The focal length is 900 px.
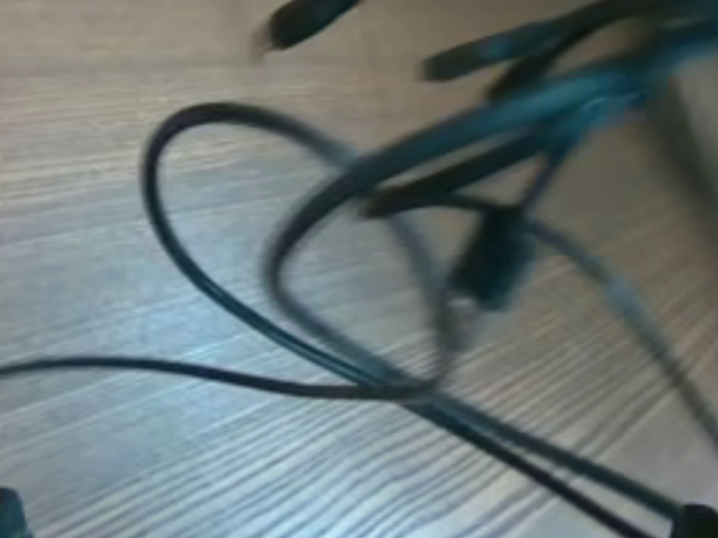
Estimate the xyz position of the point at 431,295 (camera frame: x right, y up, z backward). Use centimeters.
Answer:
(4.4, -1.6, -55.5)

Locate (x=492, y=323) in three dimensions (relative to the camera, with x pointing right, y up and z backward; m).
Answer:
(0.088, -0.035, -0.597)

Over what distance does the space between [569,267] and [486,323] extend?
4.83 inches

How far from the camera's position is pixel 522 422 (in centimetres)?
60.1

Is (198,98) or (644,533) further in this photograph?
(644,533)

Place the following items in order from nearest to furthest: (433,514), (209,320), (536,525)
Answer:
(209,320) → (433,514) → (536,525)

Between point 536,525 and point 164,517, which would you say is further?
point 536,525

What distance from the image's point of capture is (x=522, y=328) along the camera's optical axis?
2.034 feet

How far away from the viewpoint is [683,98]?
2.946 ft

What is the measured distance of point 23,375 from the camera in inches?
14.16

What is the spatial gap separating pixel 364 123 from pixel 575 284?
0.783ft

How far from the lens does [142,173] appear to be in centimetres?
41.6

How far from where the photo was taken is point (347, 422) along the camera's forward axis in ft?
1.592

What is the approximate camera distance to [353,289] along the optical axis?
506 millimetres

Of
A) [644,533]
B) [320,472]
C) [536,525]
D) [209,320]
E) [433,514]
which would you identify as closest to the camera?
[209,320]

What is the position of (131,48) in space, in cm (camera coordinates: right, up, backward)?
(-10.8, 10.5, -42.4)

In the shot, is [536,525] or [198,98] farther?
[536,525]

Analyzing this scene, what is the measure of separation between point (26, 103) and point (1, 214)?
51 millimetres

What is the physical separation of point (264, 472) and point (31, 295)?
5.64 inches

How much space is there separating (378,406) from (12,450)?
210 mm

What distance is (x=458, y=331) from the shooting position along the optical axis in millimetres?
567

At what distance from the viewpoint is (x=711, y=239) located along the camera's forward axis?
0.887 meters

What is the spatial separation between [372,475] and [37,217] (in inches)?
8.95
